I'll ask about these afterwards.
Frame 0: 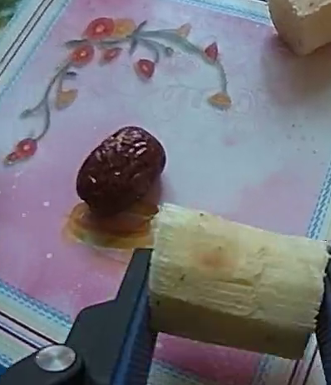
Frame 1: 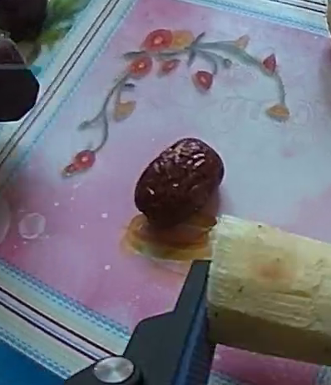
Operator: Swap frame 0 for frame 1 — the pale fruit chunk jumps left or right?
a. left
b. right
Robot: b
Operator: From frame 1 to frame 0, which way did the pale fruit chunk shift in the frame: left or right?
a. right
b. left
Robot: b
